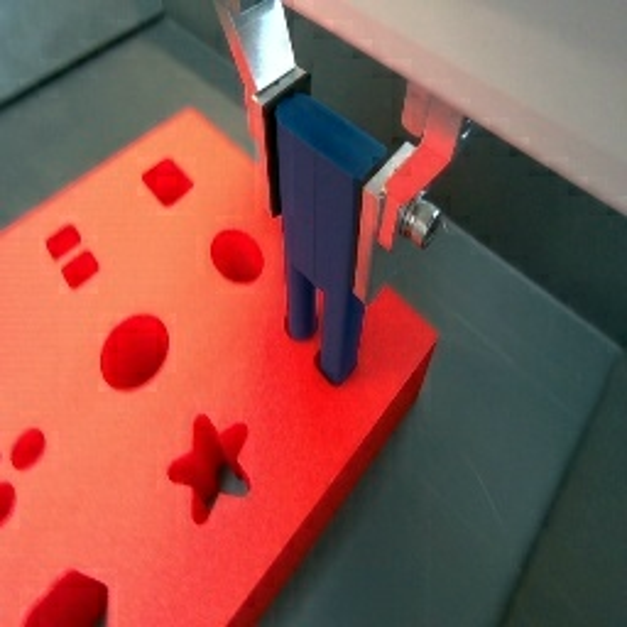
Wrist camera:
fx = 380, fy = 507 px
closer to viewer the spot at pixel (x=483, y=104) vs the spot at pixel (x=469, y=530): the spot at pixel (x=483, y=104)
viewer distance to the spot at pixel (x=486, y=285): 0.273 metres
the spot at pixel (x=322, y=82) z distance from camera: 0.327 metres
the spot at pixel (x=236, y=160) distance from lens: 0.265 metres
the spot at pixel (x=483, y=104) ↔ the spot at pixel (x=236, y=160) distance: 0.218 metres
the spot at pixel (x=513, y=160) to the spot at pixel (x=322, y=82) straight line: 0.164 metres
